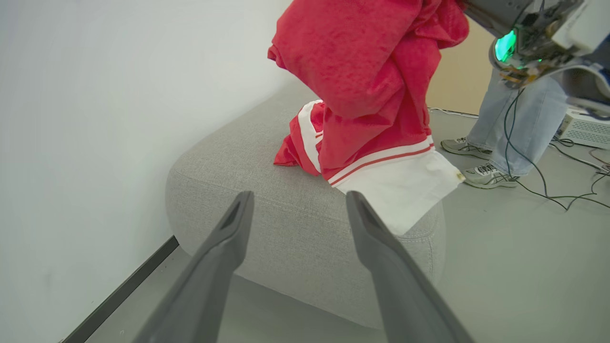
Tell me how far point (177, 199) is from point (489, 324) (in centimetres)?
76.6

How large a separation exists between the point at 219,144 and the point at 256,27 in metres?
0.494

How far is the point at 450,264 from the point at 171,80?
893mm

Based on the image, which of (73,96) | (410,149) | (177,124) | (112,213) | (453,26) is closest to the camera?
(453,26)

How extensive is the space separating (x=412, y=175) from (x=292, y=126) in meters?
0.230

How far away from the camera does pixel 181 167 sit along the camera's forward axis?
0.463 m

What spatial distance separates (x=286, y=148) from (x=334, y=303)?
0.291m

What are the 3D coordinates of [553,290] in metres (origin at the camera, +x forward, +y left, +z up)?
(0.599, -0.689, -0.346)

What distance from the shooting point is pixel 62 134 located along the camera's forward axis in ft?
1.214

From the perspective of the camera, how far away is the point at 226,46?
672 mm

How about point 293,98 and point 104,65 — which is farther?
point 293,98

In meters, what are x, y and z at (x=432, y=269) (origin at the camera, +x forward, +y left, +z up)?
(0.353, -0.198, -0.160)

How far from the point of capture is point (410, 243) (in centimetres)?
34.3

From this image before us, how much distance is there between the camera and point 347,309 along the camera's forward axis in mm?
412

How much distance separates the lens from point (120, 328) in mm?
493

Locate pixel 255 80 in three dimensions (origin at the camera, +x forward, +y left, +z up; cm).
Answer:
(84.6, 17.5, 31.1)

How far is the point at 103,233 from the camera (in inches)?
18.86

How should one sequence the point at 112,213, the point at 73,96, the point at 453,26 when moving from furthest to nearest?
the point at 112,213 → the point at 73,96 → the point at 453,26

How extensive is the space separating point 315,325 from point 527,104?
3.414 ft

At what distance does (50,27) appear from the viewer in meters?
0.319

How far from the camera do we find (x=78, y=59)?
36.5 cm

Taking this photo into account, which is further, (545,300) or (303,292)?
(545,300)
